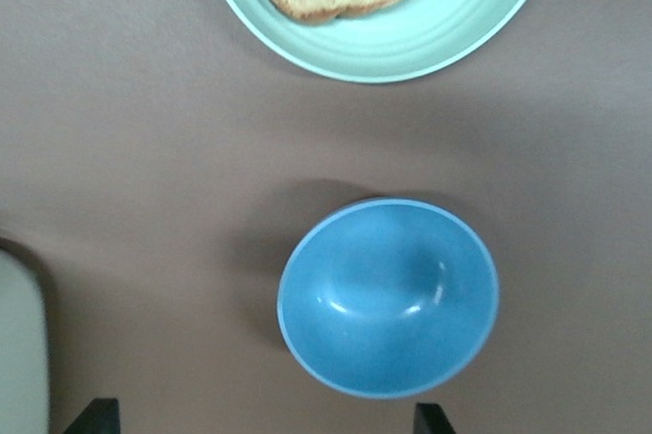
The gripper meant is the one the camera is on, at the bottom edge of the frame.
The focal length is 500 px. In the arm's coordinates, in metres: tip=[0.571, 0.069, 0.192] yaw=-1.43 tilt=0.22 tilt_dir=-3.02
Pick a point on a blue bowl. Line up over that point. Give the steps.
Blue bowl: at (388, 292)
Where the gripper would land: (284, 245)
Gap right in the image ≈ 0.073 m
Gap up in the image ≈ -0.035 m
Image right, in the arm's axes = (cos(yaw), sin(yaw)) = (cos(-1.43), sin(-1.43)) = (0.140, -0.990)
Image up, in the arm's axes = (-sin(yaw), cos(yaw)) = (0.990, 0.140)
Move = gap right × image right + gap up × image up = 0.073 × (0.140, -0.990) + (-0.035) × (0.990, 0.140) = (-0.024, -0.077) m
New position = tip + move = (0.571, 0.069) + (-0.024, -0.077) = (0.547, -0.008) m
Distance to move = √((-0.024)² + (-0.077)²) = 0.081 m
Lined up already (within 0.02 m)? 0.081 ≥ 0.02, so no
